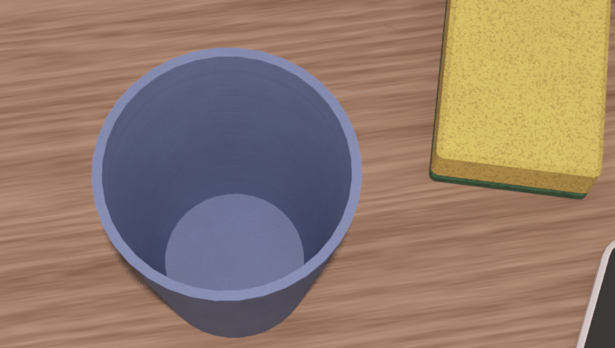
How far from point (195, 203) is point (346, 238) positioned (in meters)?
0.06

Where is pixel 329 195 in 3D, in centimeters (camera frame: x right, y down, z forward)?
(0.7, 0.7, 43.9)

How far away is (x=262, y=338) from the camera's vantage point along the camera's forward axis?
485mm

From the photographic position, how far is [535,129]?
48.6 cm

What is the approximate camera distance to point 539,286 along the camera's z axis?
19.46 inches

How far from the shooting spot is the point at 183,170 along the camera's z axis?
470 mm

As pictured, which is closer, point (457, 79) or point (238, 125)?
point (238, 125)

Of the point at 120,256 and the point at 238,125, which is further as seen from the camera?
the point at 120,256

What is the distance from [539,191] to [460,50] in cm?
6.0

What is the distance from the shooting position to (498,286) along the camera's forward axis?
494mm

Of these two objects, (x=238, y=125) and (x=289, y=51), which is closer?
(x=238, y=125)

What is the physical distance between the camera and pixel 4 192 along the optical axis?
50.1 centimetres

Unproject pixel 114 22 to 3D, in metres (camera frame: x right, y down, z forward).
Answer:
(-0.075, -0.059, 0.526)

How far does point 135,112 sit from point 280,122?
5.1 centimetres

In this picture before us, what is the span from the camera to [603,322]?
482 millimetres

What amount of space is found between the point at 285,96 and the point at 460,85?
0.09 m

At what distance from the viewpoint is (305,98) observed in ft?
1.38
